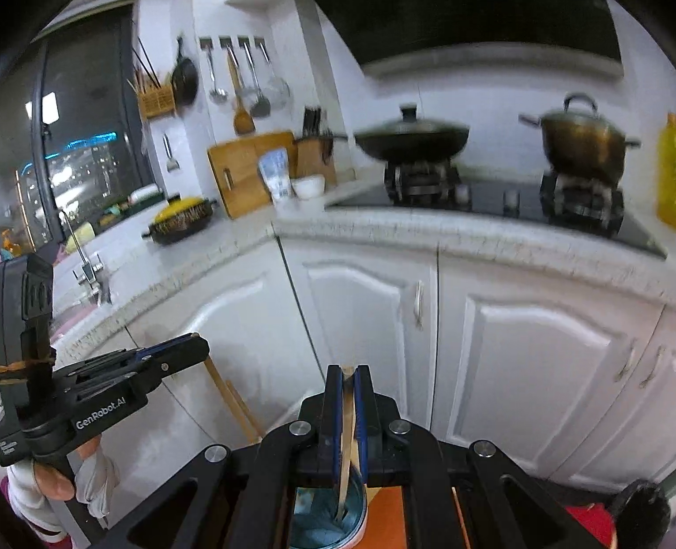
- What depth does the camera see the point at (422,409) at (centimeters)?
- 69.5 centimeters
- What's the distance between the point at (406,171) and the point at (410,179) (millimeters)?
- 43 millimeters
